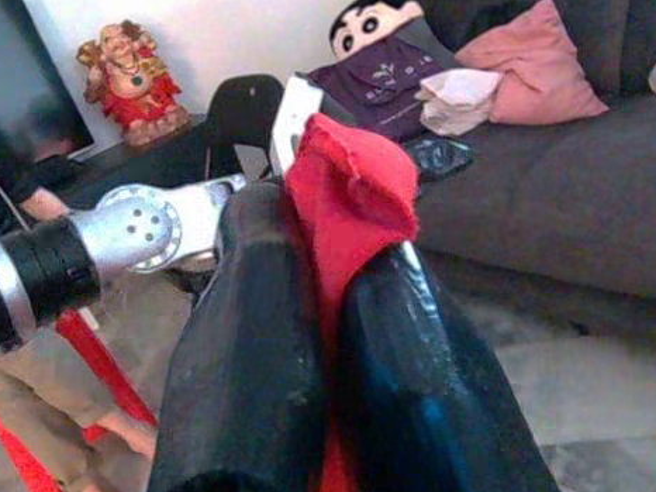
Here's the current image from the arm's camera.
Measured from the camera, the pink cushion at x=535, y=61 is 1.30 m away.
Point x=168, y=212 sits 0.32 m from the camera.
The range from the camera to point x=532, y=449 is 0.06 m.
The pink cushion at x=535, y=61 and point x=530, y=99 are 0.10 m apart.
